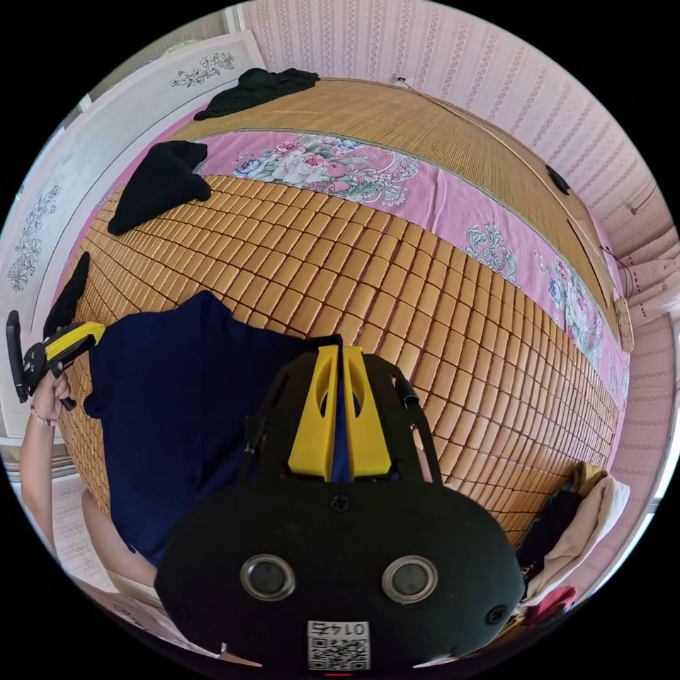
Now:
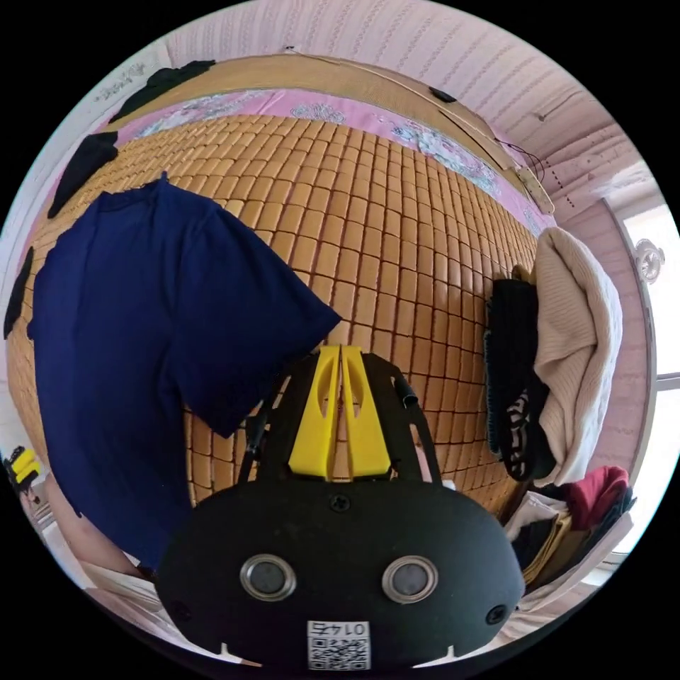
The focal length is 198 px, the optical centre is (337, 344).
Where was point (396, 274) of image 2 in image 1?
[508, 496]
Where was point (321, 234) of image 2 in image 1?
[479, 474]
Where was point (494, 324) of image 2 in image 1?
[544, 518]
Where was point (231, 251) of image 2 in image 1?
hidden
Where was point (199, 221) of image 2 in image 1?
hidden
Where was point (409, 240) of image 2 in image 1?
[528, 465]
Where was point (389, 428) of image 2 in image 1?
on the gripper
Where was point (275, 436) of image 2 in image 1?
on the gripper
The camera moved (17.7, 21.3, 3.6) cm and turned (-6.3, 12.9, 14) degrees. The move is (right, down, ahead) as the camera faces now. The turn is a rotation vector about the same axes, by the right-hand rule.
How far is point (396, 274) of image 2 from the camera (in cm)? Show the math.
Match in image 1: (508, 496)
Lens distortion: too large to triangulate
Depth by eye ≈ 20.5 cm
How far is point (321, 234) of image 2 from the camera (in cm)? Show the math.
Match in image 1: (479, 474)
Lens distortion: too large to triangulate
Depth by eye ≈ 19.1 cm
